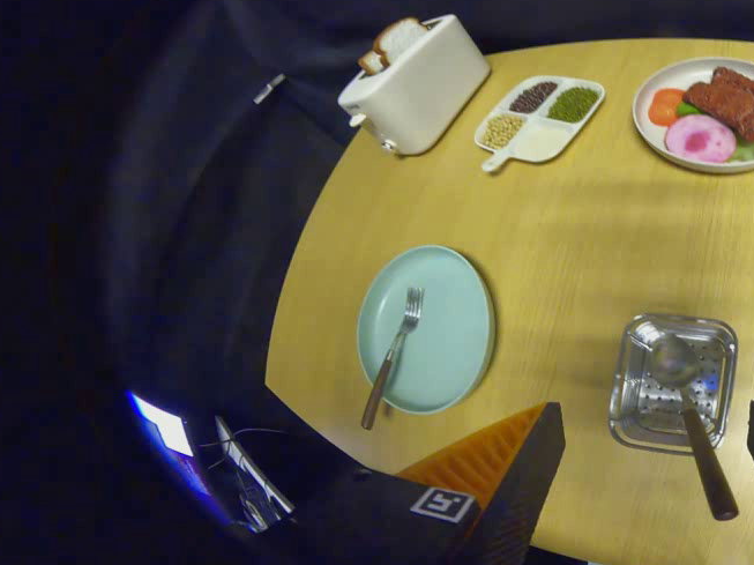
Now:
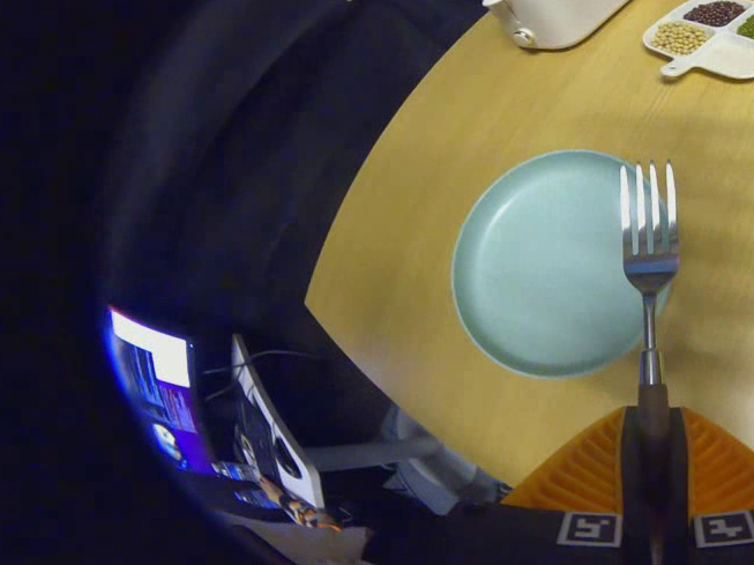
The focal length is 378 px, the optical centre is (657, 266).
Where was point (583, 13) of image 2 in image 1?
[431, 118]
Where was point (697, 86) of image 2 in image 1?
[515, 172]
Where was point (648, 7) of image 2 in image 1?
[486, 98]
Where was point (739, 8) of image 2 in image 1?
[552, 87]
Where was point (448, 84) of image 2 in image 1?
[343, 190]
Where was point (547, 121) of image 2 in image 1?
[411, 220]
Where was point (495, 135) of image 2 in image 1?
[378, 236]
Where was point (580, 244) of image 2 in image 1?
[437, 317]
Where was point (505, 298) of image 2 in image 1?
[397, 364]
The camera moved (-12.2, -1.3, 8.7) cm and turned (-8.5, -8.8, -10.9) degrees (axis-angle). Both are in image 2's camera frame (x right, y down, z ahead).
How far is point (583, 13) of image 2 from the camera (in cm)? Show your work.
Match in image 1: (431, 118)
Lens distortion: too large to triangulate
Depth ≈ 35.9 cm
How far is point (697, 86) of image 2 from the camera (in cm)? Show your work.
Match in image 1: (515, 172)
Lens distortion: too large to triangulate
Depth ≈ 34.8 cm
